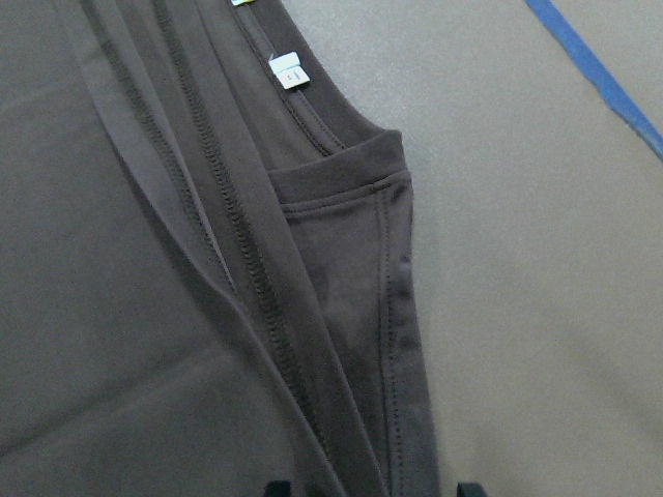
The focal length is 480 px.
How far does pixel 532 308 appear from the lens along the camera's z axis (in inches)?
6.84

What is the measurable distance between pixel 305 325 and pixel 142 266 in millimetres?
72

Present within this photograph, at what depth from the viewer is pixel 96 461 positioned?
170 millimetres

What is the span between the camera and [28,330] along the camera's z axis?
0.191 metres

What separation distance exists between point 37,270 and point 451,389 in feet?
0.565

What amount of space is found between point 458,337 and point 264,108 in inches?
5.07

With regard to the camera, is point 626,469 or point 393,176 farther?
point 393,176

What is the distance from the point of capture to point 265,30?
230 millimetres

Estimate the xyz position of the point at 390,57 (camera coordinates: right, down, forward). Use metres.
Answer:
(0.026, -0.087, 0.219)

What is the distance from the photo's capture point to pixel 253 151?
208mm

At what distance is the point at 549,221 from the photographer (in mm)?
184

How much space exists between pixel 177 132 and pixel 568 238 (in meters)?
0.170

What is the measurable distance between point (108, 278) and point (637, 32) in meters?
0.249

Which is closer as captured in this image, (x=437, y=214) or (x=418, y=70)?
(x=437, y=214)

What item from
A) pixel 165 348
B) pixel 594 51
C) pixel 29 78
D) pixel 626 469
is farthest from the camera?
pixel 29 78

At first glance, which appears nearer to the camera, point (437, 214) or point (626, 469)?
point (626, 469)

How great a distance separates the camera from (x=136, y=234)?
0.200 m

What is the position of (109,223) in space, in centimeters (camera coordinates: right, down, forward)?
(-9.5, -1.0, 20.3)

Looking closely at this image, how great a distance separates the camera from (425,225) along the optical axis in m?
0.190

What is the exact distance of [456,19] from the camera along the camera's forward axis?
0.222 m

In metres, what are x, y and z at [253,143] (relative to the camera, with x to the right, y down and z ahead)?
(-0.035, -0.045, 0.209)

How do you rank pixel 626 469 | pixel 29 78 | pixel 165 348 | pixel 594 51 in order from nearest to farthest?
pixel 626 469, pixel 165 348, pixel 594 51, pixel 29 78

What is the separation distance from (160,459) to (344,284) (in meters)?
0.090
